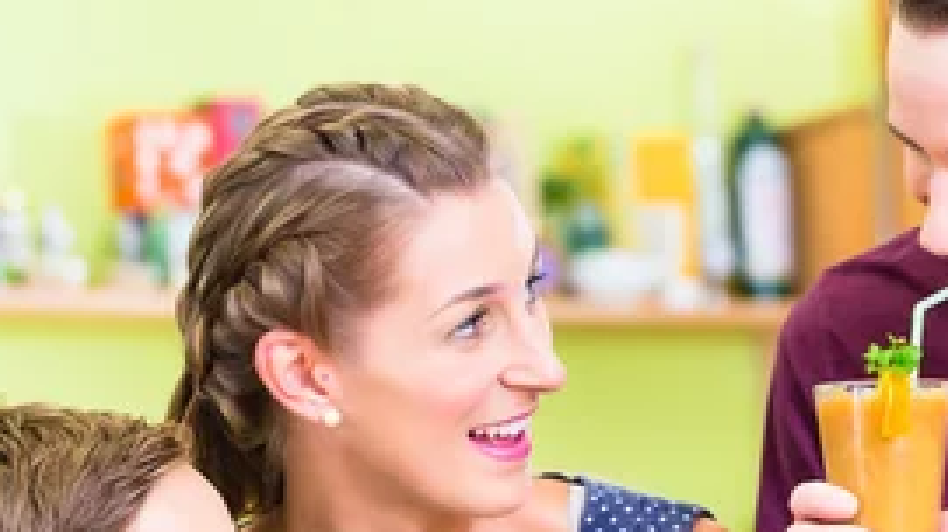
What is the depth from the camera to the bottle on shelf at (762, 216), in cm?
575.8
